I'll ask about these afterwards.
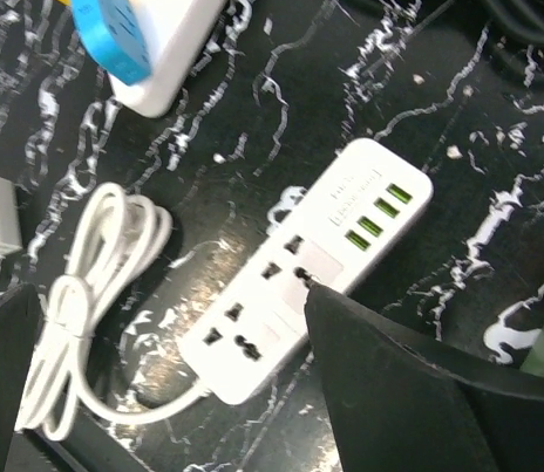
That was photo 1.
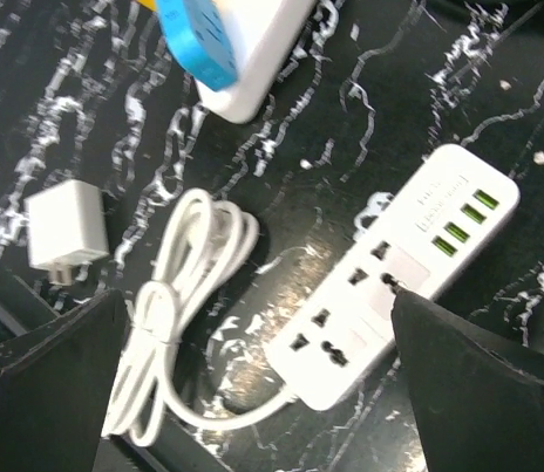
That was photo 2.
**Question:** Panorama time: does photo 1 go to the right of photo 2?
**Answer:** Yes

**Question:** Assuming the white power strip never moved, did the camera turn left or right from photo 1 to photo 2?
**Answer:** Left

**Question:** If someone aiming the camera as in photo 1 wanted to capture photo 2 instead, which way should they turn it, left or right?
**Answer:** Left

